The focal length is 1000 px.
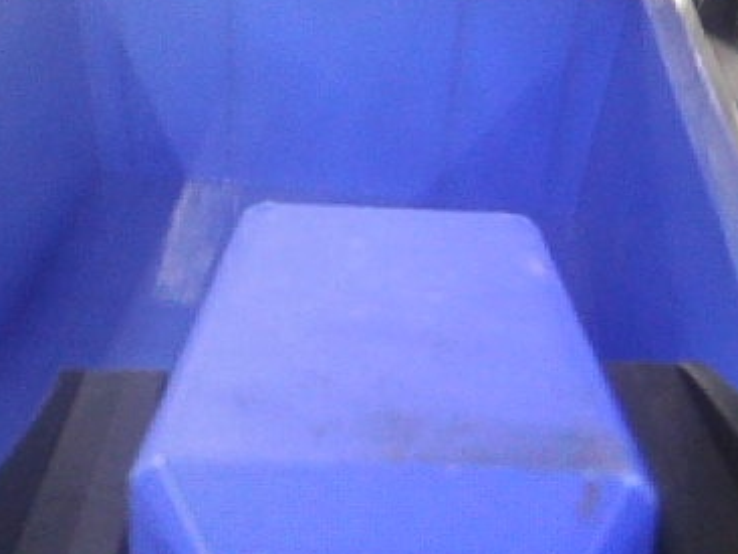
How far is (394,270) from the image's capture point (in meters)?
0.104

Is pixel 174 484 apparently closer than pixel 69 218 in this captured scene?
Yes

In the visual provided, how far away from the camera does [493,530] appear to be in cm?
7.3

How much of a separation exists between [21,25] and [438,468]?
0.489 metres

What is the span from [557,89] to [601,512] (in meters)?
0.542

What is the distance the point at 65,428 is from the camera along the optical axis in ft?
0.309

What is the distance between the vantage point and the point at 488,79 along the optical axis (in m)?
0.592

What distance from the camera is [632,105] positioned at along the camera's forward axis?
0.517m

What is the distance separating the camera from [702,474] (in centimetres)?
8.9

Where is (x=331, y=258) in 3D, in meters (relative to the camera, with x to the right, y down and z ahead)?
(-0.004, -0.002, 0.107)

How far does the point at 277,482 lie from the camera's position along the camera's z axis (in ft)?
0.246

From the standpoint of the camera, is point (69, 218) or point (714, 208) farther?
point (69, 218)

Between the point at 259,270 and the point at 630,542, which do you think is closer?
the point at 630,542

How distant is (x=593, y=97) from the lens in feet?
1.945

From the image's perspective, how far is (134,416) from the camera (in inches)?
3.72

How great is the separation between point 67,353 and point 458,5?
28.8 cm

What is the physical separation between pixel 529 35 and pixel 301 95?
14.3cm

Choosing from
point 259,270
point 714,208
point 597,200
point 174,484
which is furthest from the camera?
point 597,200

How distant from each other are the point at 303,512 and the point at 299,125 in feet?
1.835

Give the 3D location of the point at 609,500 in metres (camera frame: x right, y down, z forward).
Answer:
(0.018, 0.016, 0.076)

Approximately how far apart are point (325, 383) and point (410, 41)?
0.517 m

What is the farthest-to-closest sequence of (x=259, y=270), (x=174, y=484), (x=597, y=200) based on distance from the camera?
(x=597, y=200), (x=259, y=270), (x=174, y=484)

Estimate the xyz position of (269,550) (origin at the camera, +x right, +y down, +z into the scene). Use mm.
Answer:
(-7, 18, 71)
